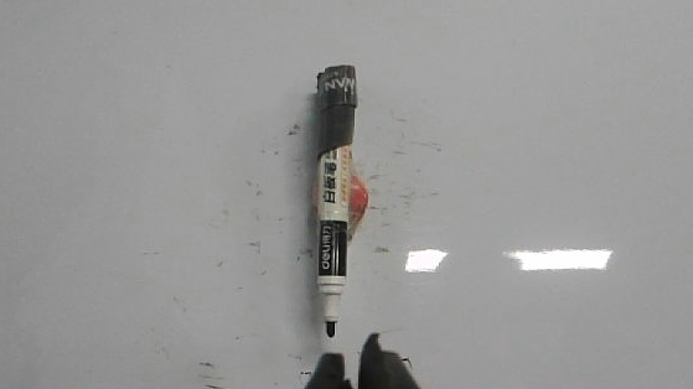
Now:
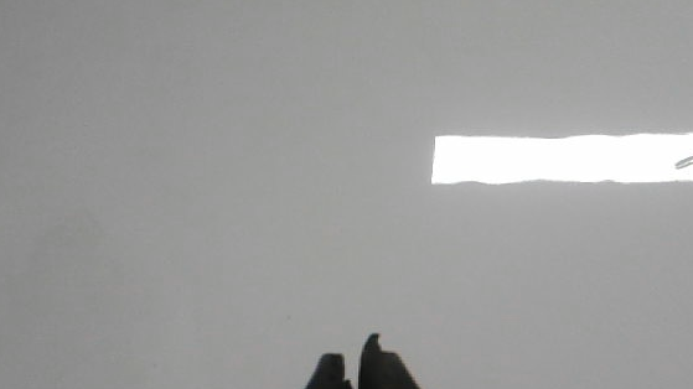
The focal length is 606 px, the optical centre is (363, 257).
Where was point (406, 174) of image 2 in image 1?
out of view
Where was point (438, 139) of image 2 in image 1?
out of view
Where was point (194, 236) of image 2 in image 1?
out of view
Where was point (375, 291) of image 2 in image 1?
out of view
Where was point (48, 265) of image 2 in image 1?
out of view
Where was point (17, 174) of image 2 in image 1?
out of view
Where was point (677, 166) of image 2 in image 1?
out of view
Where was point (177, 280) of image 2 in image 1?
out of view
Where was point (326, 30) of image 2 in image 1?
out of view
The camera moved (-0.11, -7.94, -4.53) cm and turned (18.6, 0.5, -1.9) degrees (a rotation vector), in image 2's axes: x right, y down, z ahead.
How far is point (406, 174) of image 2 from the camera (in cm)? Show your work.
In image 1: out of view, so can't triangulate
Estimated depth ≈ 45.0 cm
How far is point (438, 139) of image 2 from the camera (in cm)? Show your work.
In image 1: out of view, so can't triangulate
Estimated depth ≈ 45.8 cm
